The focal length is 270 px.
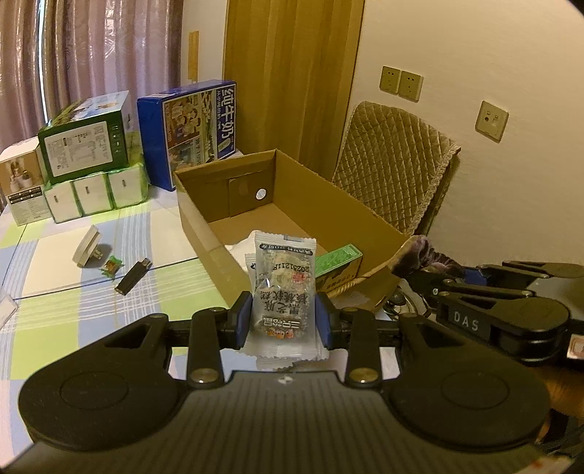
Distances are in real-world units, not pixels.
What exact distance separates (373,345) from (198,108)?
65.2 centimetres

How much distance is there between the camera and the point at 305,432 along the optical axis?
4.3 centimetres

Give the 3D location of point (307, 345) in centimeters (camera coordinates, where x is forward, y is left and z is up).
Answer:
(14.0, -1.3, -6.3)

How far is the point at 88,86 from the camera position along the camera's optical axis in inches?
40.16

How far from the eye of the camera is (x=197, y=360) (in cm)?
6.7

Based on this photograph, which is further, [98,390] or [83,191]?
[83,191]

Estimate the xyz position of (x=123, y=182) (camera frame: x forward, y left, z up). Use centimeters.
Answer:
(51.6, 35.3, 10.7)

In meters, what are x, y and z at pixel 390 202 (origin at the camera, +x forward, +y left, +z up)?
(0.825, -0.338, 0.093)

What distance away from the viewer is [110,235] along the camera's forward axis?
1.555 feet

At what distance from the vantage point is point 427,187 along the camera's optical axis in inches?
27.21

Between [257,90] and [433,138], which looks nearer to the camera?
[433,138]

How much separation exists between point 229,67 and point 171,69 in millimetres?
811

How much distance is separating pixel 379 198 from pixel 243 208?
19.88 inches

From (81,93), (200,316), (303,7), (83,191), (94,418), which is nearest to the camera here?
(94,418)

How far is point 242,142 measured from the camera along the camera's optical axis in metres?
0.855

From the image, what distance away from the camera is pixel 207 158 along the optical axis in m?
0.694

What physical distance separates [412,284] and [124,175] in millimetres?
568

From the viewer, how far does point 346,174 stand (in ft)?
3.223

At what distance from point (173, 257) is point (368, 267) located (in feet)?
1.095

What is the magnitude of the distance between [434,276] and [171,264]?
15.87 inches

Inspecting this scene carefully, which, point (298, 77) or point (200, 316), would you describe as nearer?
point (200, 316)

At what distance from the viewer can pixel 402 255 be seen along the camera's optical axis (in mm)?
202

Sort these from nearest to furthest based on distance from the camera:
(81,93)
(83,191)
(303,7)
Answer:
1. (83,191)
2. (303,7)
3. (81,93)
